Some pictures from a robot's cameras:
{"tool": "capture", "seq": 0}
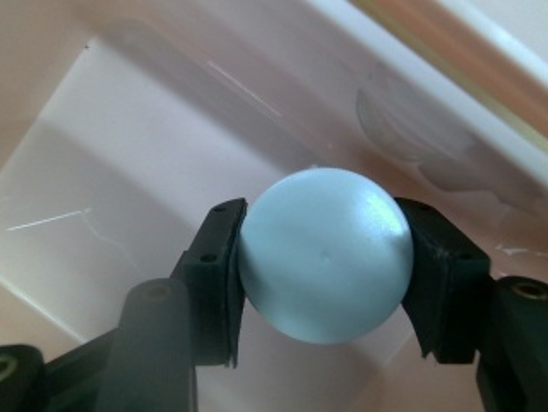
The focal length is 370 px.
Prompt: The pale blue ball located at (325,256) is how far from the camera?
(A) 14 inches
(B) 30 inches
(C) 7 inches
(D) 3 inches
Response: D

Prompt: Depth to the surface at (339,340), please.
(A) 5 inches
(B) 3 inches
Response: B

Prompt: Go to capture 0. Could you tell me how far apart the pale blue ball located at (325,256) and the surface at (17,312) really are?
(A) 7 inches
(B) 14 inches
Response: A

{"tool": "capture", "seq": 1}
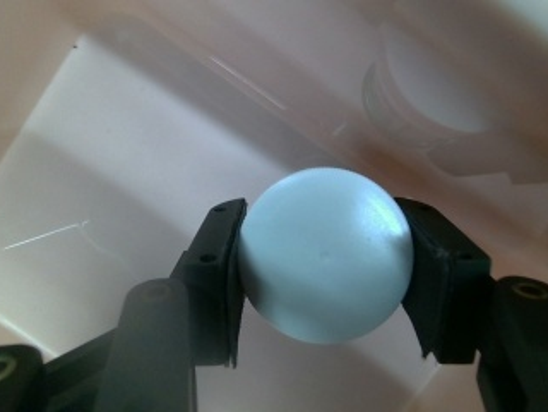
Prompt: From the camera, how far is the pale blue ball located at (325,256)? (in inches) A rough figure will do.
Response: 3 inches

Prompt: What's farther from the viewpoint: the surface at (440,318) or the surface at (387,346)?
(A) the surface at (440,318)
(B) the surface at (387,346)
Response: B

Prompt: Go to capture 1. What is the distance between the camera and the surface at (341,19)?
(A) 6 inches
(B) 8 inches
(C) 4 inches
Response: A

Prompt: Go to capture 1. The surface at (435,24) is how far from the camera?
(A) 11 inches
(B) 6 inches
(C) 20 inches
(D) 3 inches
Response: B

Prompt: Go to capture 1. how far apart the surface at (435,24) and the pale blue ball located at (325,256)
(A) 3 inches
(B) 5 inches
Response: B

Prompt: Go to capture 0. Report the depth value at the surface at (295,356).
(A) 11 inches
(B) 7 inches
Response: B

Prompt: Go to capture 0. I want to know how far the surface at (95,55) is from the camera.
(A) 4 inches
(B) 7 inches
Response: B

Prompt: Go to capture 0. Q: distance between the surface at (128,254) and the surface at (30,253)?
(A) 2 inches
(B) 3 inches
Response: A

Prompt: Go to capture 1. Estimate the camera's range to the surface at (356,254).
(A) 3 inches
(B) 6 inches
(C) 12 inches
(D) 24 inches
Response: A

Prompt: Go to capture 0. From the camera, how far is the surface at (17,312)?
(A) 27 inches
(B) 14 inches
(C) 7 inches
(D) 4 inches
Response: C

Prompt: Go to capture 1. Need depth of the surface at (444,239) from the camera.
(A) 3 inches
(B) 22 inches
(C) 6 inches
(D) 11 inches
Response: A

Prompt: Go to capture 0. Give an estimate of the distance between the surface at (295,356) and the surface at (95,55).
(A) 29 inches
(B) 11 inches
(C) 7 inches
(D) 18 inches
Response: C

